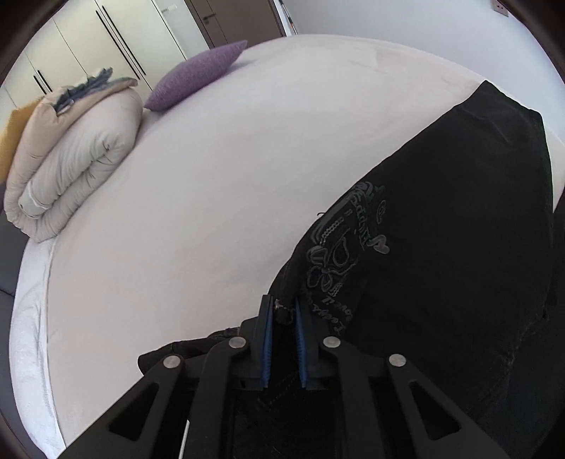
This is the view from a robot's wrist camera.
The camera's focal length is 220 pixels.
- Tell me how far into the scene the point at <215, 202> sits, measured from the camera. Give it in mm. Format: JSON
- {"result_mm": 272}
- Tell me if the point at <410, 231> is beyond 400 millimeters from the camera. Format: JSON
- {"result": false}
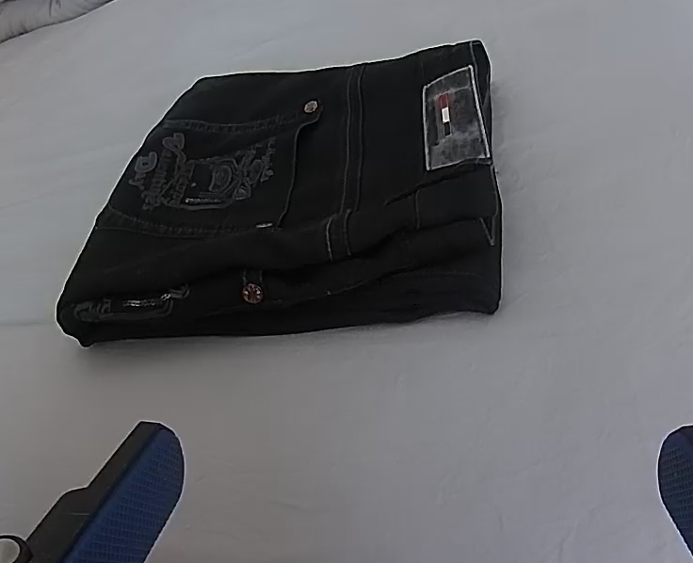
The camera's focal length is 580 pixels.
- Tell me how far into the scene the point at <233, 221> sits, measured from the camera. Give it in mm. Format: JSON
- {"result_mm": 320}
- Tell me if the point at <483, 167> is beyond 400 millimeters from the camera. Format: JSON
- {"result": false}
